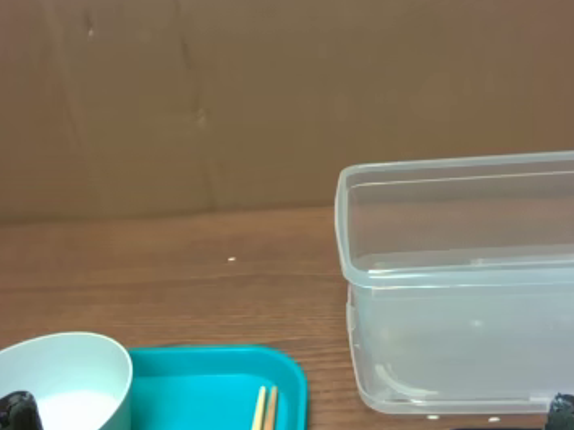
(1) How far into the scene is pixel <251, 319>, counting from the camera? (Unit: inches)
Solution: Depth: 17.5 in.
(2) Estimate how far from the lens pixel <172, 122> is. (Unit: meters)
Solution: I'd estimate 0.611 m.
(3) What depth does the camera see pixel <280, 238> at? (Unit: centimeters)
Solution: Looks like 57.7 cm.
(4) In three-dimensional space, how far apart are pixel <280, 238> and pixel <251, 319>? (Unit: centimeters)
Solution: ~14.9 cm
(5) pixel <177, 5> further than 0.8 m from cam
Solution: no
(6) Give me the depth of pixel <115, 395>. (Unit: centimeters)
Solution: It's roughly 35.3 cm from the lens.
